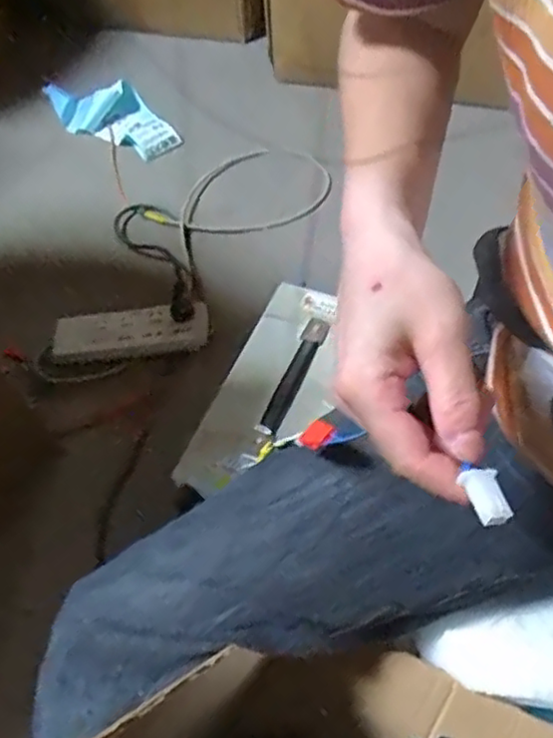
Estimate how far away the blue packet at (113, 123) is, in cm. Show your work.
Opposite edges: (43, 87), (183, 140)
True size ≈ 30.9 cm
Apparent size = √((183 - 43)² + (140 - 87)²) = 150 px
Focal length ≈ 660 px
Depth = focal length × true size / apparent size = 660 × 30.9 / 150 = 136.0 cm
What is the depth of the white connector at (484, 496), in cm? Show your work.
Opposite edges: (468, 465), (504, 524)
True size ≈ 2.4 cm
Apparent size = √((504 - 468)² + (524 - 465)²) = 69 px
Depth = focal length × true size / apparent size = 660 × 2.4 / 69 = 23.0 cm
